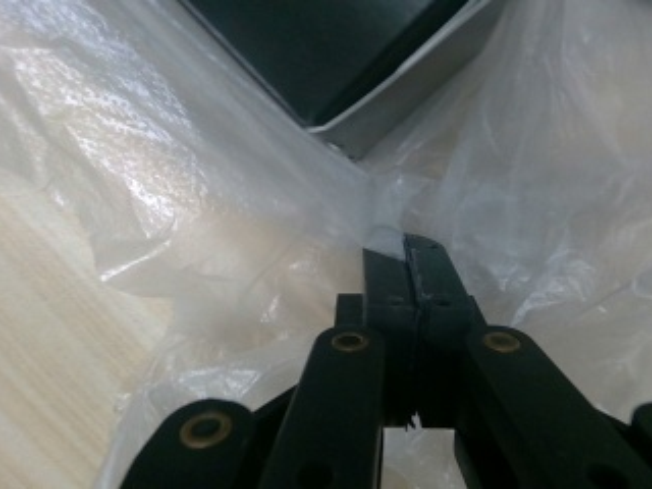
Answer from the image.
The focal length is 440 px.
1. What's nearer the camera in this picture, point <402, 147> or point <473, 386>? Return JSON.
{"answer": "point <473, 386>"}
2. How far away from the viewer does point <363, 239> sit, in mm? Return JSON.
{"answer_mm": 101}
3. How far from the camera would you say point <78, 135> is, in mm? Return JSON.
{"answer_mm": 100}
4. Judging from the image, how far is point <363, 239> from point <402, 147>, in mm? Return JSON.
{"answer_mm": 22}
